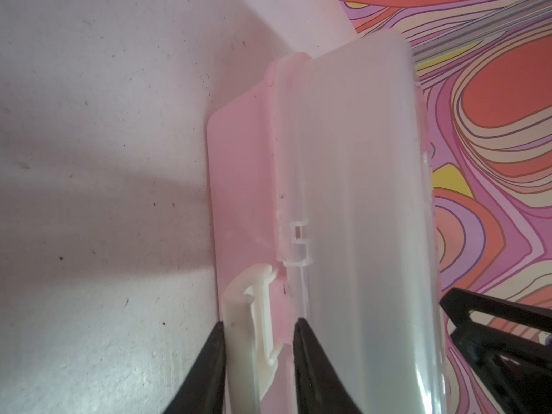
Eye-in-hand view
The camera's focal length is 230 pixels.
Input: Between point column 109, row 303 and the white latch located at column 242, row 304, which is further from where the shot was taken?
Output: point column 109, row 303
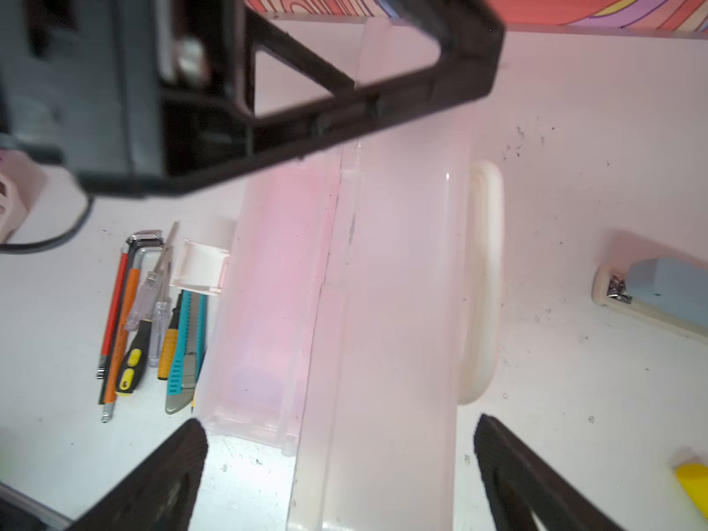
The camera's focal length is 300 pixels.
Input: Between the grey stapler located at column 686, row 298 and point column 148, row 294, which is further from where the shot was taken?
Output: point column 148, row 294
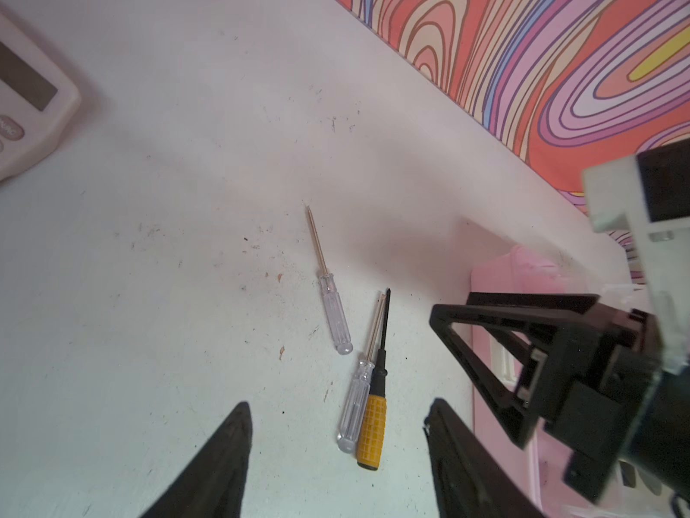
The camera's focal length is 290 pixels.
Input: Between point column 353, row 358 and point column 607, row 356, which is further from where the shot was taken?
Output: point column 353, row 358
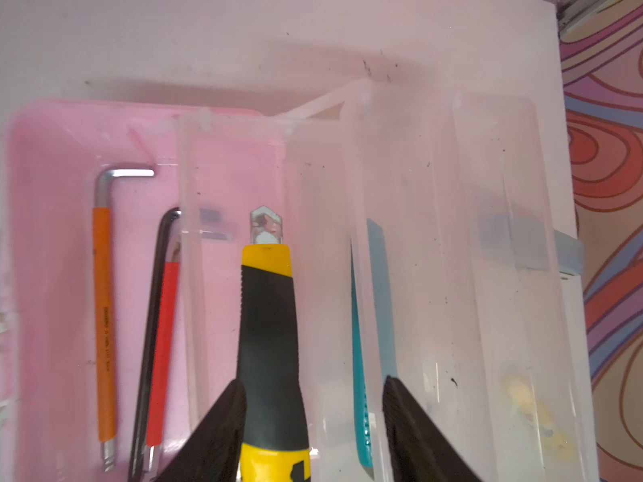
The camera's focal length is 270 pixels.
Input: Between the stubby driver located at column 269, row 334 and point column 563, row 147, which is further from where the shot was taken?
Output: point column 563, row 147
